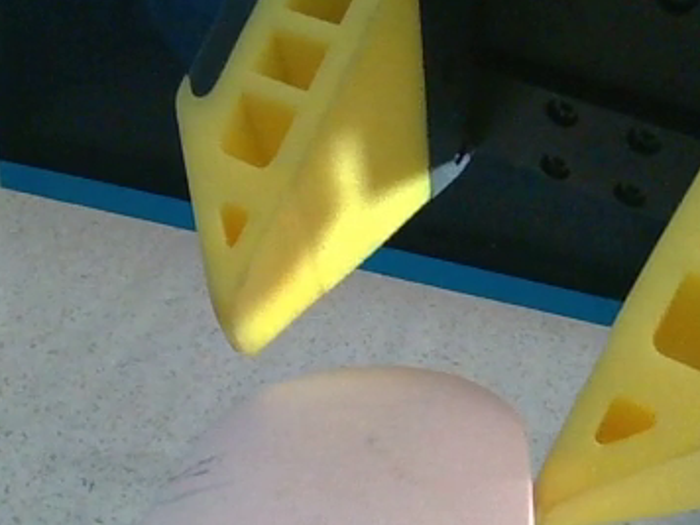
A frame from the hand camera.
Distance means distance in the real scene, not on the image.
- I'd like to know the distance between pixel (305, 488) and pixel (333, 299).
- 556 millimetres
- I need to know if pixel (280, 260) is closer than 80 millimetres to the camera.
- no
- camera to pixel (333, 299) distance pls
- 629 millimetres
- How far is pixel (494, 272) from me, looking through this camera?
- 722 millimetres
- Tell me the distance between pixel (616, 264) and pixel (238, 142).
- 627 millimetres
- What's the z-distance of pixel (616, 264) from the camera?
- 691 millimetres
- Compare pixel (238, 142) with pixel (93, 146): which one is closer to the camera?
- pixel (238, 142)
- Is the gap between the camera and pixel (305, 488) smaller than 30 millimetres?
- no
